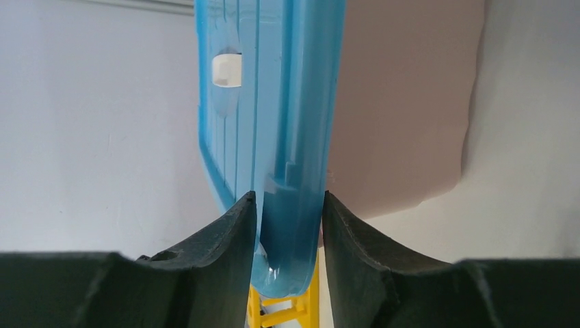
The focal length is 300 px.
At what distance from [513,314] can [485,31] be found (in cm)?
21.1

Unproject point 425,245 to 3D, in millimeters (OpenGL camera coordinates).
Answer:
(108, -67, -240)

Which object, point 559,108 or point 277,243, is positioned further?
point 559,108

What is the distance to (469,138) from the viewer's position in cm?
19.9

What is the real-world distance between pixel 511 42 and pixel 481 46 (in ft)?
0.06

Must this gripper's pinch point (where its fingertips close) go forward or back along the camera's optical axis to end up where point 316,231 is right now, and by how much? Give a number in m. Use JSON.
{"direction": "back", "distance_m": 0.022}

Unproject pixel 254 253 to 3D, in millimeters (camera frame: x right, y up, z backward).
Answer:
(-18, -41, -137)

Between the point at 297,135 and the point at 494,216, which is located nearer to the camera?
the point at 297,135

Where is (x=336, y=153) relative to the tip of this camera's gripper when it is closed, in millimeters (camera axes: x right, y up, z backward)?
(26, 23, -12)

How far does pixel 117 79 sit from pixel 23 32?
187 mm

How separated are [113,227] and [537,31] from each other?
0.89 metres

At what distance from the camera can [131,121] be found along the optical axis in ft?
2.42

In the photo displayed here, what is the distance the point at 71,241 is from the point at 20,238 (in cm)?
9.9

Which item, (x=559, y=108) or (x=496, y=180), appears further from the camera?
(x=496, y=180)

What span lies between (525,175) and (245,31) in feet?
0.59

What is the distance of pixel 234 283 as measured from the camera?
3.40 inches

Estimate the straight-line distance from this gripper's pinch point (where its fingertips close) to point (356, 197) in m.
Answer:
0.05

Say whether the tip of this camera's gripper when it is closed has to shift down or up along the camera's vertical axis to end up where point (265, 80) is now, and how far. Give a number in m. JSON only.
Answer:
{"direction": "up", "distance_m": 0.053}

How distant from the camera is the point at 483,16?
0.605 feet

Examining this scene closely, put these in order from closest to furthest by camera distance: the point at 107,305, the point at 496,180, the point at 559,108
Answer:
the point at 107,305, the point at 559,108, the point at 496,180

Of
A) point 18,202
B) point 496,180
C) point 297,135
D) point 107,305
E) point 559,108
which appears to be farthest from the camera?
point 18,202

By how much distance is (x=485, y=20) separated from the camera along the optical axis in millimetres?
185

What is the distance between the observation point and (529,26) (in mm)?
164

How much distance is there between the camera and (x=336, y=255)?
9.8 cm

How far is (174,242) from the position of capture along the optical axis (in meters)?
0.84

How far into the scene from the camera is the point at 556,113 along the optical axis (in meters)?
0.15

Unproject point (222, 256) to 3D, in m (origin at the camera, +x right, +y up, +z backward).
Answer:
(-0.018, -0.023, -0.074)
